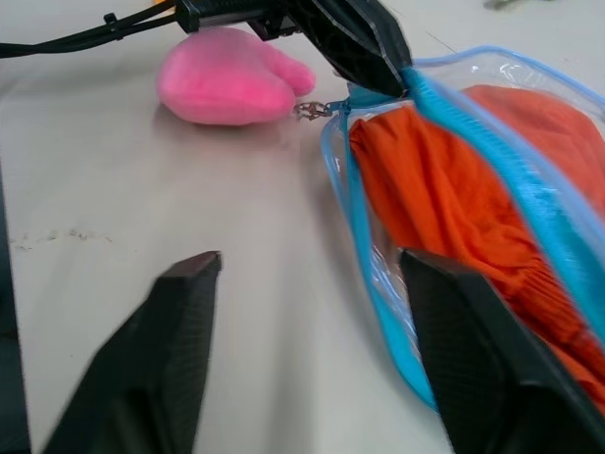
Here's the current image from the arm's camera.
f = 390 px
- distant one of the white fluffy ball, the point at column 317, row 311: Not in frame.
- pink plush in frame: 1.
